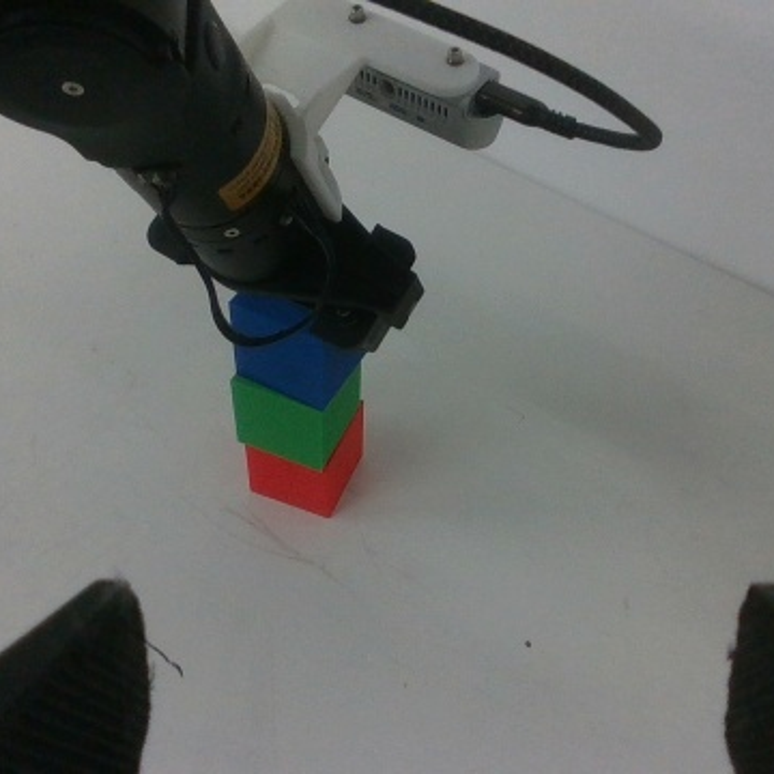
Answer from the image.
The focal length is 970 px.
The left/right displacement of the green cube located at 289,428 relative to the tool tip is 6.1 cm to the left.
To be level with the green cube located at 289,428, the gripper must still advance 36.2 cm.
